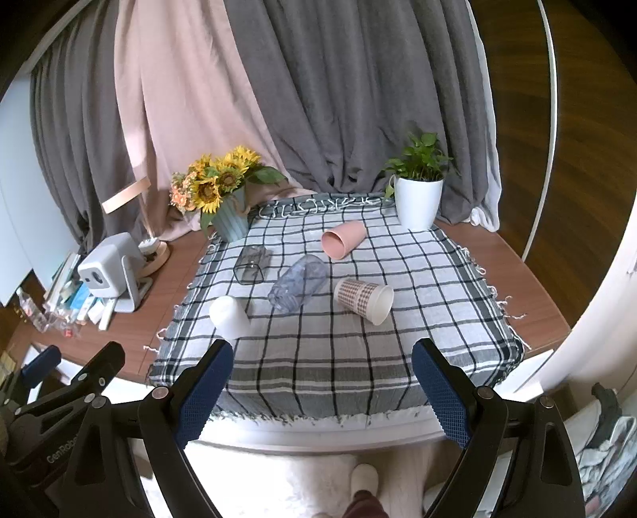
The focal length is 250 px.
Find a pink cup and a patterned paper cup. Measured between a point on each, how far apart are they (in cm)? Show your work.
Pink cup: pixel (343, 238), depth ≈ 54.9 cm
Patterned paper cup: pixel (370, 301), depth ≈ 39.5 cm
Offset across the image ≈ 12.8 cm
Depth offset = 54.9 − 39.5 = 15.4 cm
Distance = √(offset across the image² + depth offset²) = √(12.8² + 15.4²) = 20.0 cm
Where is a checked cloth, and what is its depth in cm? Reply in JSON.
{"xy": [319, 360], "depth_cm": 38.4}
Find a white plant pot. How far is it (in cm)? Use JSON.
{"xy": [417, 198], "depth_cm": 58.1}
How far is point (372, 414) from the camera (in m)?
0.410
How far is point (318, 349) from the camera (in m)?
0.402
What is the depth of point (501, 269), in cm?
49.3
